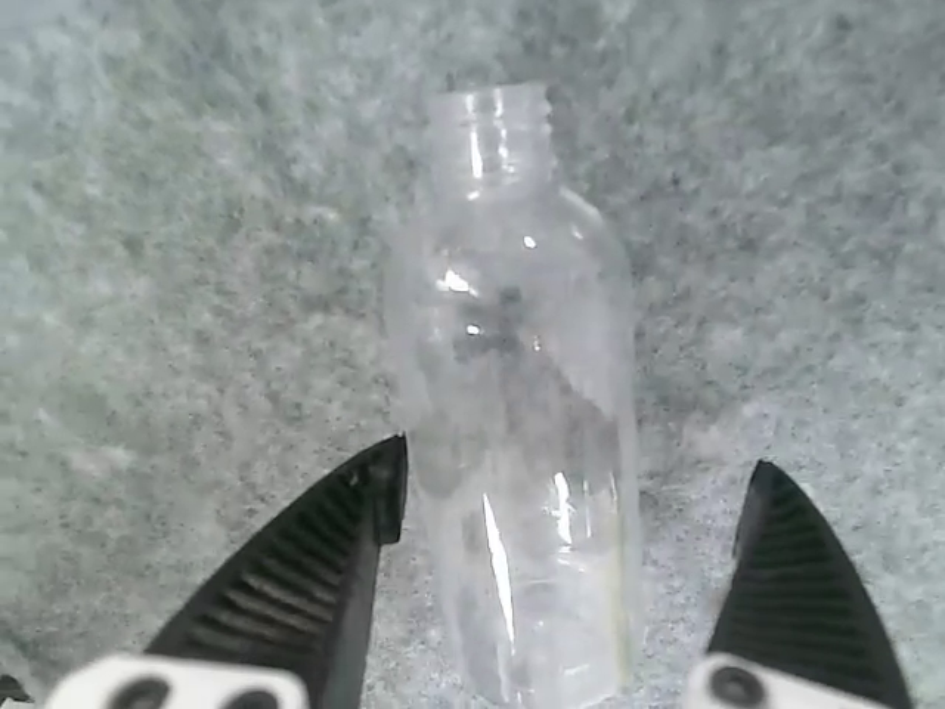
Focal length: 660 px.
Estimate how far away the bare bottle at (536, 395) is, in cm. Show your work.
Actual span ≈ 5.1 cm
Edge pixels: (398, 400), (632, 393)
Apparent span = √((632 - 398)² + (400 - 393)²) = 234 px
Depth = focal length · actual span / apparent span = 660 · 5.1 / 234 = 14.4 cm
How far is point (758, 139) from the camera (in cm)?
12.5
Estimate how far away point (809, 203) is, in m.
0.13
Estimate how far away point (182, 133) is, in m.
0.12
